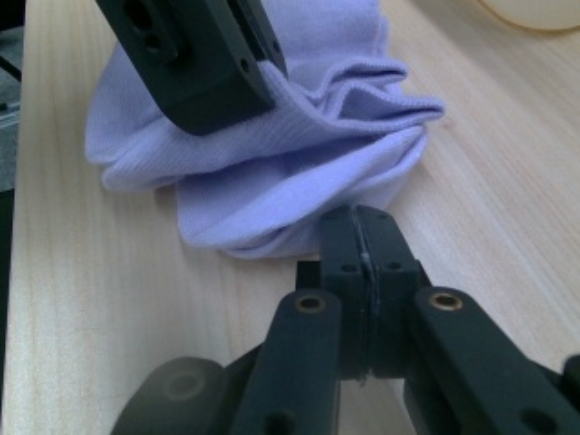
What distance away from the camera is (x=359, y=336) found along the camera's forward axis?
0.069 metres

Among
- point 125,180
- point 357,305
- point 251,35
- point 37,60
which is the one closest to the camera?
point 357,305

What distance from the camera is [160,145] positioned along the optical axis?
3.97 inches

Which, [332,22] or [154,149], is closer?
[154,149]

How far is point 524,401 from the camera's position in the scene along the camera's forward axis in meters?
0.045

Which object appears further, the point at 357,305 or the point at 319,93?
the point at 319,93

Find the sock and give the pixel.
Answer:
[280, 154]

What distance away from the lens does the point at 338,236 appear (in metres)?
0.080

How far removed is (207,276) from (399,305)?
6.6 cm

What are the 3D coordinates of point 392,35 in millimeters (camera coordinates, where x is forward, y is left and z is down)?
(165, -44, -78)

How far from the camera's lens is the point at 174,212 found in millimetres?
131

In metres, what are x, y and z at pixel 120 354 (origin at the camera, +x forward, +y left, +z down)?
(0.109, 0.046, 0.037)

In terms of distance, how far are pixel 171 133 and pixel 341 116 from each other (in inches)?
1.79

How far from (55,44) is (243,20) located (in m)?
0.148

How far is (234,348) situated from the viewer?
10.6 cm

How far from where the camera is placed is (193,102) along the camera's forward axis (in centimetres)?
8.5

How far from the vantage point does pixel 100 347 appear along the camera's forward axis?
111mm

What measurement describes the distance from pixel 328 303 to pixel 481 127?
10.2cm
